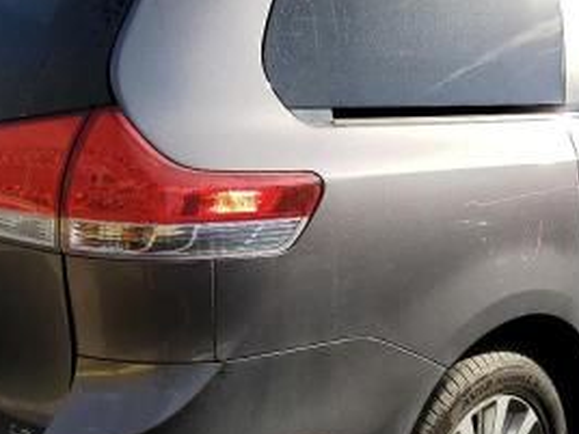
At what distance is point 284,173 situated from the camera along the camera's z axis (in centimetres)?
203

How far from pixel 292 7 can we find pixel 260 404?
2.52 feet

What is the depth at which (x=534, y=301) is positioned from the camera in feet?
8.27

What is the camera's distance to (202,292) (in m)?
1.93

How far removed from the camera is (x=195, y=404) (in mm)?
1931

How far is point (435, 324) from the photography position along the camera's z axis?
2.28 metres

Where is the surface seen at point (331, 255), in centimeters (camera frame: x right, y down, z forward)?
(8, 7, 208)

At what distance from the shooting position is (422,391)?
2285 mm

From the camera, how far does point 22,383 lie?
2065 mm

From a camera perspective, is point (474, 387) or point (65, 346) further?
point (474, 387)

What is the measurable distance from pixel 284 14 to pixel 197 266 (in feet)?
1.79

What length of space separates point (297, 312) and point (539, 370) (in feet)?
2.91

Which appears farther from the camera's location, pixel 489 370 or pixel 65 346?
pixel 489 370

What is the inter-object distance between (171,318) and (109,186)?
25 centimetres

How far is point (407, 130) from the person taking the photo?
229 centimetres

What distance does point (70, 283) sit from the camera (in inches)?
77.0

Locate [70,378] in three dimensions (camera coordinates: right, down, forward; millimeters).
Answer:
(-395, 293, 1989)

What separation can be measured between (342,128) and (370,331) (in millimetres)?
402

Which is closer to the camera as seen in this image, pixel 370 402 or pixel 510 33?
pixel 370 402

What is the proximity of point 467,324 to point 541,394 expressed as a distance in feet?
1.48

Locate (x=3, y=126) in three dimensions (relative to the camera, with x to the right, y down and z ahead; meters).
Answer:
(-0.51, -0.16, 2.01)
